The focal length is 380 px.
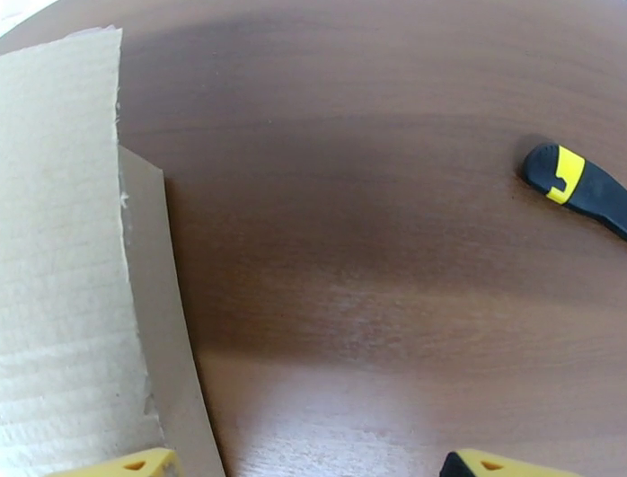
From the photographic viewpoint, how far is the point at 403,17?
0.838 ft

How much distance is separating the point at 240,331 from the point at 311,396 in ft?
0.193

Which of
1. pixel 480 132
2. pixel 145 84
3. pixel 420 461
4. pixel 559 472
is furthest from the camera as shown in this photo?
pixel 145 84

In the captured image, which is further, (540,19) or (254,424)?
(540,19)

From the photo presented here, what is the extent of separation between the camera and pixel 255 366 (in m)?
0.220

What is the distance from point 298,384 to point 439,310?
3.74 inches

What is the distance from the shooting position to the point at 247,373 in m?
0.220

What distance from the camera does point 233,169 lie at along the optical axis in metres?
0.246

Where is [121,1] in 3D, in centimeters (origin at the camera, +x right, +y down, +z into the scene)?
(-21.4, -27.5, 31.2)

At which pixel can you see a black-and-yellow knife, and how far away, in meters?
(601, 207), 0.192 meters

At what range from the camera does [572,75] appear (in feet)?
0.753

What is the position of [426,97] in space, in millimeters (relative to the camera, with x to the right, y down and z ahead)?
(76, -99, 239)

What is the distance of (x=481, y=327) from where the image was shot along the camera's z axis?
206mm

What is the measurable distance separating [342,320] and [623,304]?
206 millimetres

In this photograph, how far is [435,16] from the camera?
0.253 meters

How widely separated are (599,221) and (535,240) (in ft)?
0.185

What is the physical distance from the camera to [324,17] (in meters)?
0.263

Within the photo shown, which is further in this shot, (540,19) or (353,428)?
(540,19)
